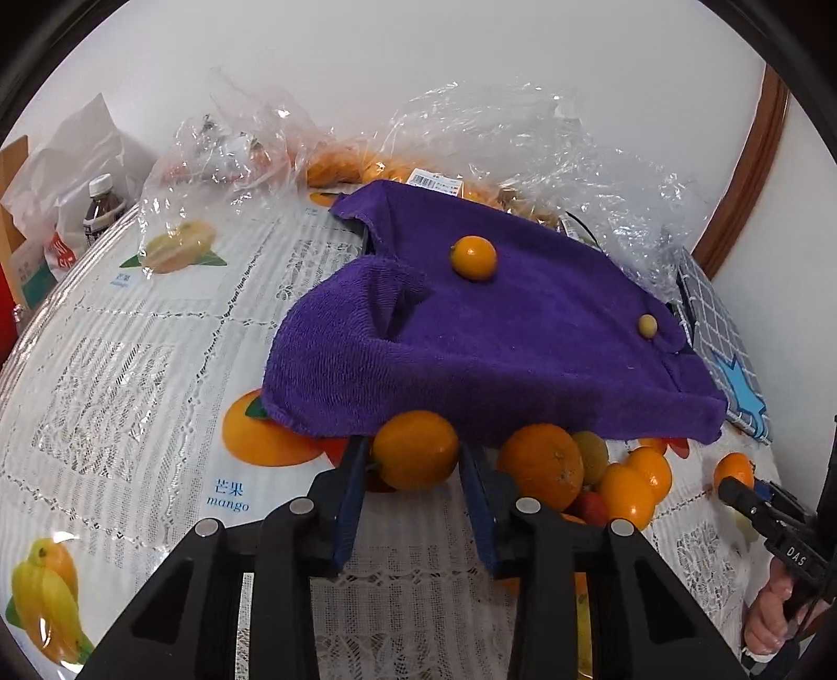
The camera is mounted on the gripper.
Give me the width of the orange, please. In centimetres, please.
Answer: 3.1 centimeters.
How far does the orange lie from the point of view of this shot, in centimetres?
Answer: 10.9 centimeters.
